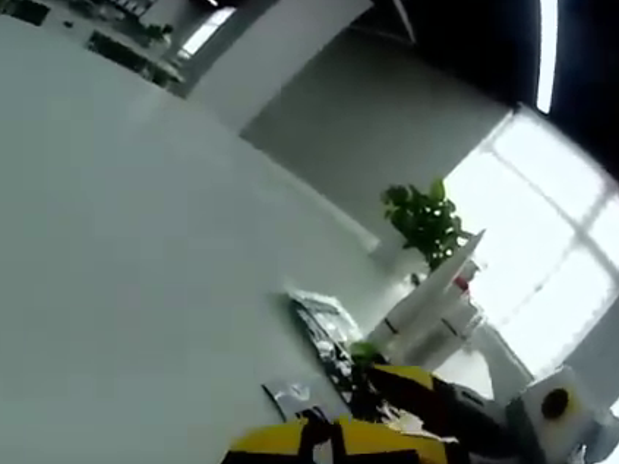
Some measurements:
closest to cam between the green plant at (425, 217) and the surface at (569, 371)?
the surface at (569, 371)
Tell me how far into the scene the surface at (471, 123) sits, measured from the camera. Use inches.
96.8 in
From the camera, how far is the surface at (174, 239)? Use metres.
0.223 m
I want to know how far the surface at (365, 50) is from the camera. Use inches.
127.9 in
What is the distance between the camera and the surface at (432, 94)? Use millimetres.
2704 mm
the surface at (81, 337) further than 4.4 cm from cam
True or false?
true
